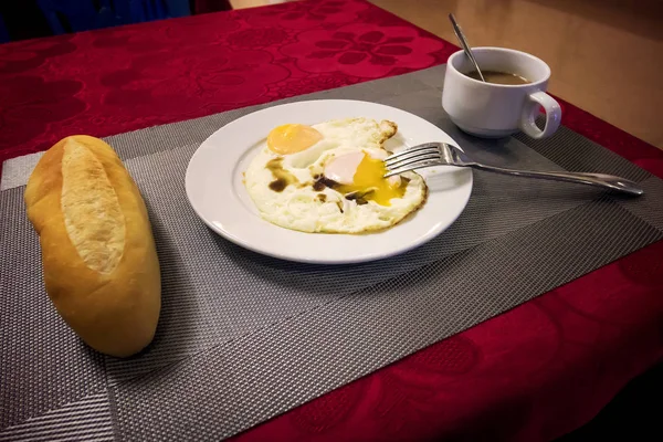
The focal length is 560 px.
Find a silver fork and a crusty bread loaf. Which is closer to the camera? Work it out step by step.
Silver fork: at (462, 160), depth ≈ 44.3 cm
Crusty bread loaf: at (96, 245), depth ≈ 34.4 cm
Depths: 34.4 < 44.3
Answer: crusty bread loaf
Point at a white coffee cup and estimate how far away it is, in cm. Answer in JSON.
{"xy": [500, 97], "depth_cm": 47.8}
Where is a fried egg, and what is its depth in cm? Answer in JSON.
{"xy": [330, 178], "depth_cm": 44.4}
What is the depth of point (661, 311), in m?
0.360
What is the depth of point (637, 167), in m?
0.484
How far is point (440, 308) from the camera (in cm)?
36.5
